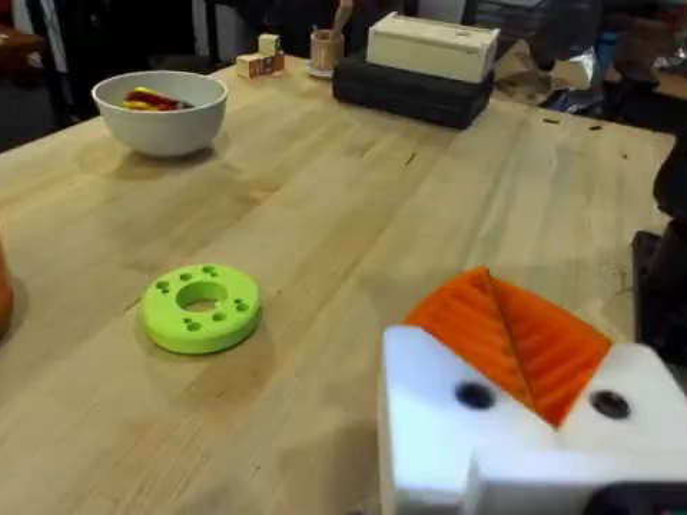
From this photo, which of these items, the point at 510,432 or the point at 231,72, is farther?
the point at 231,72

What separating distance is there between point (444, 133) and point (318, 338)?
0.479 meters

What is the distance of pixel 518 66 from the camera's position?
1.044 m

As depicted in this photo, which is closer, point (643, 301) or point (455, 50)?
point (643, 301)

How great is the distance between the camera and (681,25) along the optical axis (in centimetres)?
148.2

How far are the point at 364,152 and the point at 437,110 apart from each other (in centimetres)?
16.3

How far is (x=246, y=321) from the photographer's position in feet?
1.271

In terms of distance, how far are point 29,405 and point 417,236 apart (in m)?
0.357

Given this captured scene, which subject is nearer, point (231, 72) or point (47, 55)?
point (231, 72)

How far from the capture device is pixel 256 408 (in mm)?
345

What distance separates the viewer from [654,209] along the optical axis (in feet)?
2.041

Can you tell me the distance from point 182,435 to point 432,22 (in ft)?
2.531

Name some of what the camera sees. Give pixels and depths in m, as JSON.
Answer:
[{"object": "dark box", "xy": [414, 89], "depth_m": 0.785}, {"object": "holder", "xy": [202, 306], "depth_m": 0.419}]

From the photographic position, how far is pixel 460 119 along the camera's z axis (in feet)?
2.555

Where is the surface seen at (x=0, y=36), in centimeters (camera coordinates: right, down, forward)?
(-89.8, -58.0, 140.1)

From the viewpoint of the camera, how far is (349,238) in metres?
0.521

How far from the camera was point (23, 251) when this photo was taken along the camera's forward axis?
47.2 cm

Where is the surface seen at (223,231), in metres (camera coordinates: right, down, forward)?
(-0.118, -0.026, 0.519)
